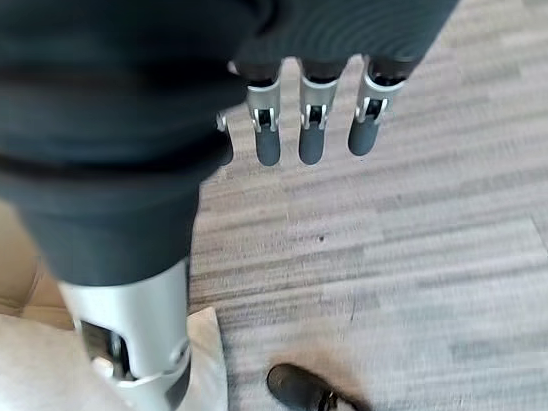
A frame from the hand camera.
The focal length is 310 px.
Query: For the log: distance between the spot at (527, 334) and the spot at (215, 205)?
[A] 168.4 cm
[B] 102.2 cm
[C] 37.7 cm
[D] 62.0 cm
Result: [D]
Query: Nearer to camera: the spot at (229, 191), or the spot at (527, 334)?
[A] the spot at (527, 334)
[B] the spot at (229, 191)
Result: [A]
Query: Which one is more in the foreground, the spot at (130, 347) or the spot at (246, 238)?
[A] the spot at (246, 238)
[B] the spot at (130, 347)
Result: [B]
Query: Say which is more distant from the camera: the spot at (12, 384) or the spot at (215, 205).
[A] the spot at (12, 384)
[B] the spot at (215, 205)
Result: [B]
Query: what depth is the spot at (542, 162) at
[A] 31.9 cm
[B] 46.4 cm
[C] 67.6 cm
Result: [C]
